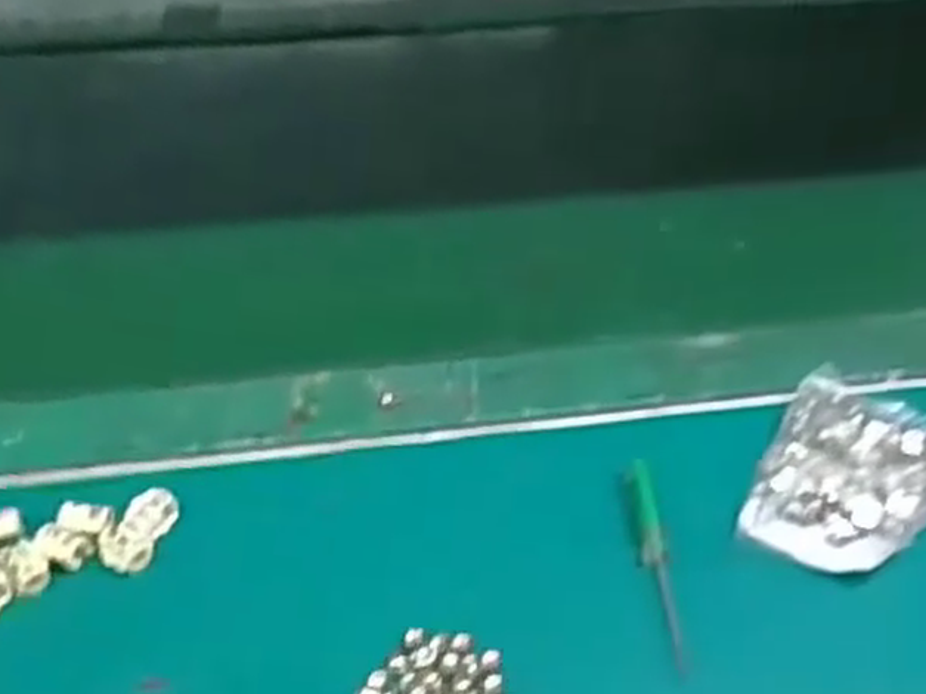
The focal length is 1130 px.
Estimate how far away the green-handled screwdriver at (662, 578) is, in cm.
53.4
